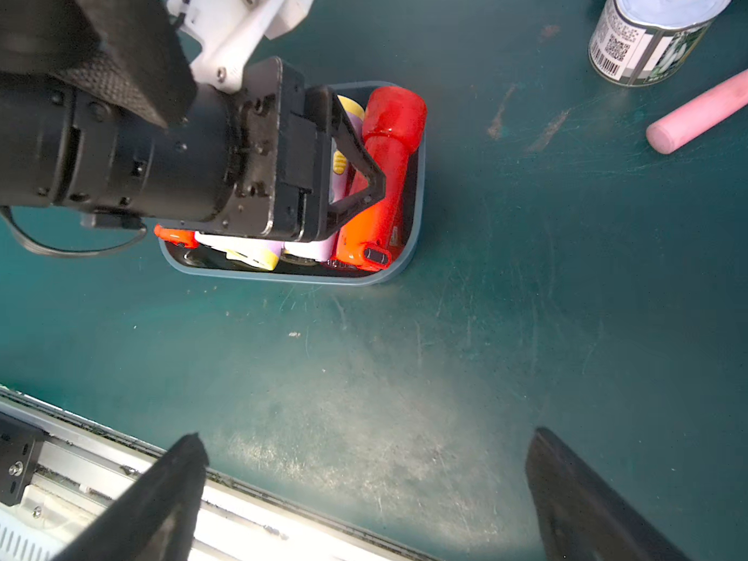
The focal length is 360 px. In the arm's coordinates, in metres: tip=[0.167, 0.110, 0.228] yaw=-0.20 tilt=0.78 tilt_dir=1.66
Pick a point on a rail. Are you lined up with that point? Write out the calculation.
Rail: pixel (285, 524)
Going straight down, the gripper lands at: (429, 397)
Offset right in the picture ≈ -0.126 m
Offset up in the picture ≈ -0.098 m
Picture right, in the arm's axes = (cos(yaw), sin(yaw)) = (cos(-0.20), sin(-0.20)) = (0.980, -0.199)
Picture up, in the arm's axes = (-sin(yaw), cos(yaw)) = (0.199, 0.980)
Move = offset right × picture right + offset up × picture up = -0.126 × (0.980, -0.199) + (-0.098) × (0.199, 0.980) = (-0.143, -0.071) m
New position = tip + move = (0.167, 0.110) + (-0.143, -0.071) = (0.024, 0.039) m
Length of the move = √((-0.143)² + (-0.071)²) = 0.160 m
Lined up (within 0.02 m)? 0.160 ≥ 0.02, so no
